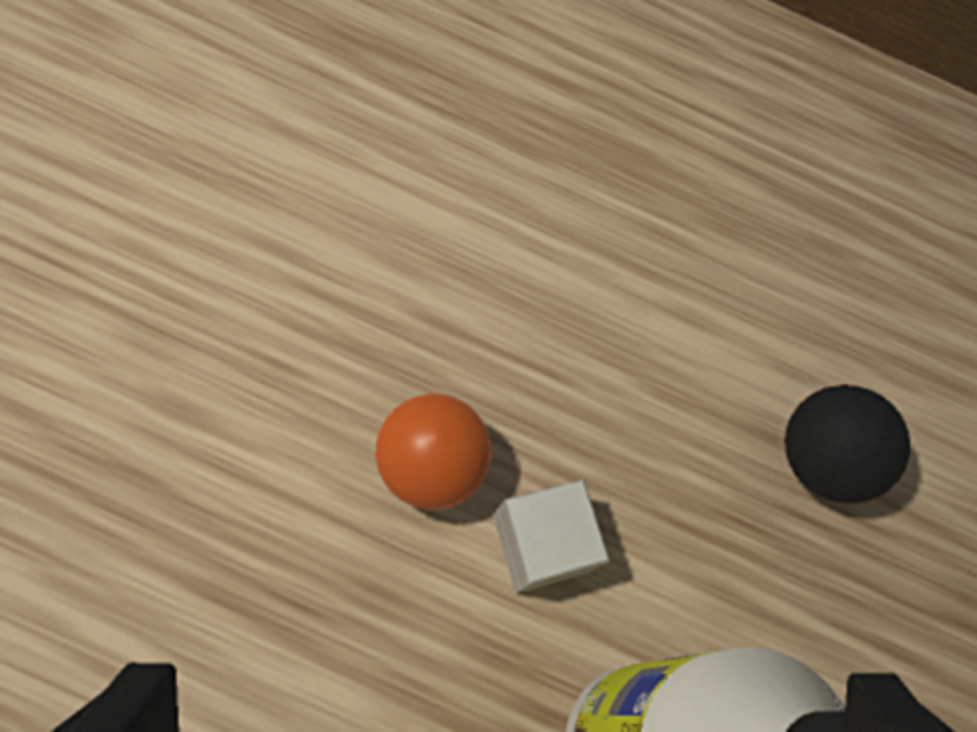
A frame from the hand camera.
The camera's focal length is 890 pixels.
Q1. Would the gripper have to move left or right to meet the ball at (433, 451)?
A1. My answer: left.

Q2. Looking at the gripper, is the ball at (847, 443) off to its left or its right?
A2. Easy: right.

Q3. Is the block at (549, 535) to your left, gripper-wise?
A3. nope

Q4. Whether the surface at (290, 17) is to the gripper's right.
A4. nope

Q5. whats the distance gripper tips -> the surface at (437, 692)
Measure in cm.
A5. 25.5 cm.

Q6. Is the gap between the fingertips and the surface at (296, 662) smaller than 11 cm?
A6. nope

